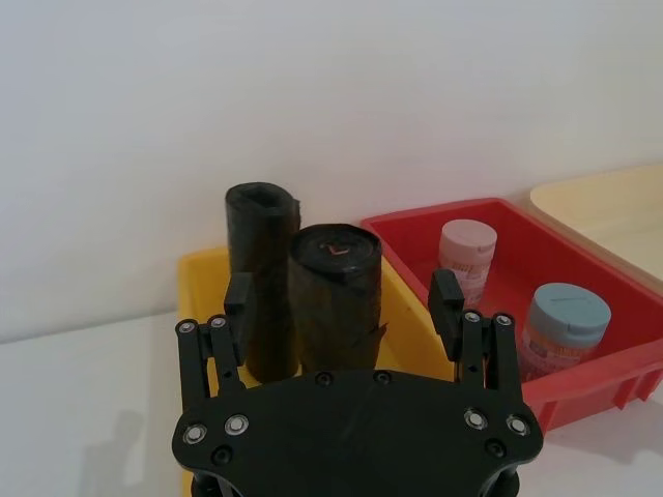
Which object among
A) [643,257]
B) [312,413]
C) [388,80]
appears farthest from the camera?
[643,257]

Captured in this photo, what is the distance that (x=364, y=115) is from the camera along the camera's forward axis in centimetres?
38.3

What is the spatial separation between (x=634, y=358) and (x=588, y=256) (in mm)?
135

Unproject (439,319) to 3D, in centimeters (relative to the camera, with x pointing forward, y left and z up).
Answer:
(16.0, -4.3, -2.7)

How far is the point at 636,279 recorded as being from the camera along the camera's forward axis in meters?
0.350

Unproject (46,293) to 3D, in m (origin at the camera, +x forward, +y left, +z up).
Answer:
(0.368, 0.259, -0.040)

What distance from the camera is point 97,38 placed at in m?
0.279

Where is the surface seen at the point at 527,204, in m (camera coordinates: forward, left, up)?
(0.476, -0.231, 0.053)

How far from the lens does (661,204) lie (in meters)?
0.589

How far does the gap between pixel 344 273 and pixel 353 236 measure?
1.33 inches

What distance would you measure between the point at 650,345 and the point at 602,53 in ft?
1.156

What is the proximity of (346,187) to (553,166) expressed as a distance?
0.288m

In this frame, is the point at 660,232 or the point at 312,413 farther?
the point at 660,232

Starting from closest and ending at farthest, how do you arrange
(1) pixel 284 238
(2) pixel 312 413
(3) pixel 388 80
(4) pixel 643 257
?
1. (2) pixel 312 413
2. (1) pixel 284 238
3. (3) pixel 388 80
4. (4) pixel 643 257

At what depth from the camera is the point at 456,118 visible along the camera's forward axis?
0.424m

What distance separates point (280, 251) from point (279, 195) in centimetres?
3.8

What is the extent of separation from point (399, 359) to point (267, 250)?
0.164 meters

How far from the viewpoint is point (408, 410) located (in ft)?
0.347

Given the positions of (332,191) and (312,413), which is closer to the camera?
(312,413)

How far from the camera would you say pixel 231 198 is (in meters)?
0.271

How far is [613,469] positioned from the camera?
28.4 centimetres

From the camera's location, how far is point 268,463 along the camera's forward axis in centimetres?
9.5

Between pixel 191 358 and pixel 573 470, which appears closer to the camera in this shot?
pixel 191 358
